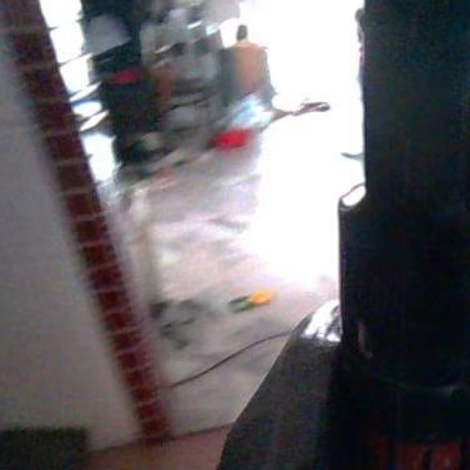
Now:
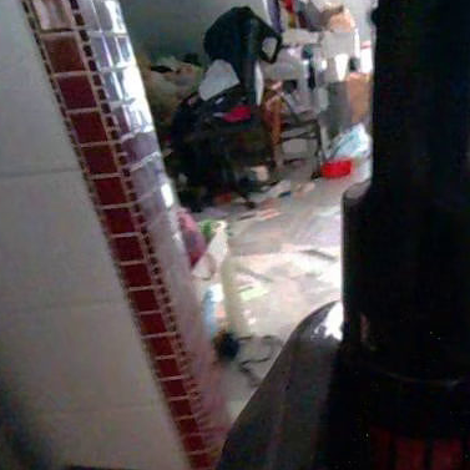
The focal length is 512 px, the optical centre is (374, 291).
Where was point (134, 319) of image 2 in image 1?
[81, 276]
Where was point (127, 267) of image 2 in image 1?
[77, 225]
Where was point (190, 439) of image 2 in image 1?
[136, 392]
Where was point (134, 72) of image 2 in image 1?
[72, 32]
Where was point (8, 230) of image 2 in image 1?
out of view
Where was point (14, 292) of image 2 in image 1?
out of view
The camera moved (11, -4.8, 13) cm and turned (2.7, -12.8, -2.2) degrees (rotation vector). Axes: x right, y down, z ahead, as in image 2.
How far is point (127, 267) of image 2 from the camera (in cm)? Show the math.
In image 1: (77, 225)
Lens distortion: small
Without the rotation = (77, 225) rotated by (-2.7, 12.8, 2.2) degrees = (217, 246)
Disparity in x = 217 − 127 = 90 px
Pixels from centre = 217 − 374 = -157 px
Depth = (focal length × move right − pixels from centre × move ahead) ÷ disparity = (512 × 11 − (-157) × 13) ÷ 90 = (5632 − (-2041)) ÷ 90 = 7673 ÷ 90 = 85.3 cm
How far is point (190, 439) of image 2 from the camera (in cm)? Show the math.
In image 1: (136, 392)
Lens distortion: small
Without the rotation = (136, 392) rotated by (-2.7, 12.8, 2.2) degrees = (259, 402)
Disparity in x = 259 − 190 = 69 px
Pixels from centre = 259 − 374 = -115 px
Depth = (focal length × move right − pixels from centre × move ahead) ÷ disparity = (512 × 11 − (-115) × 13) ÷ 69 = (5632 − (-1495)) ÷ 69 = 7127 ÷ 69 = 103.3 cm
